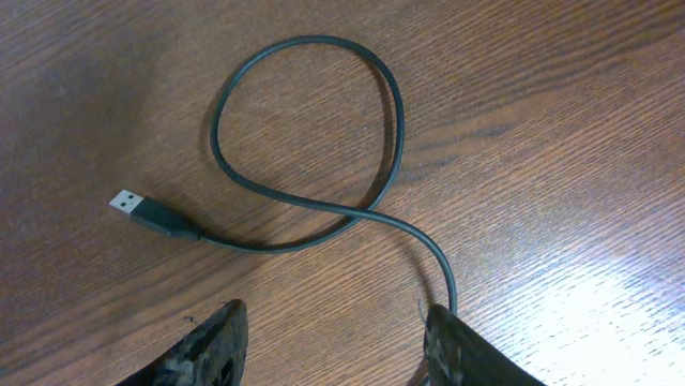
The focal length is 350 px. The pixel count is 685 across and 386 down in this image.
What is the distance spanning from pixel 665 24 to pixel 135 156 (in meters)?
0.310

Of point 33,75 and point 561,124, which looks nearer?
point 561,124

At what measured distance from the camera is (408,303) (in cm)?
18.4

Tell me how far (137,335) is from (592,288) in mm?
245

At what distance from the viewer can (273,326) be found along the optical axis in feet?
0.613

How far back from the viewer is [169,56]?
0.684ft

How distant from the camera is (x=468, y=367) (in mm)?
65

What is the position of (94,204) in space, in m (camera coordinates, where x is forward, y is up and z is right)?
(0.201, -0.007, -0.143)

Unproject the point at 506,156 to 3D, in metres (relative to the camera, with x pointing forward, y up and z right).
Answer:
(0.190, 0.020, 0.092)

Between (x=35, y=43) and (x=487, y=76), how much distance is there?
276 mm

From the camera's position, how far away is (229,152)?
19.9 cm

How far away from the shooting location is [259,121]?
0.200 metres

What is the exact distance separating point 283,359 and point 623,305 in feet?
0.589

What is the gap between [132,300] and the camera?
193 mm

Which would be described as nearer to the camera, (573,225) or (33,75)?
(573,225)

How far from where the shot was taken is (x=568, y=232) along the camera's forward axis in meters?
0.183

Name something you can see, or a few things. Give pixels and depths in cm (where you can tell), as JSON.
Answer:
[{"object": "silver plug", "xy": [134, 204], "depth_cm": 19.6}, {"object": "looped cable", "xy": [311, 140]}]
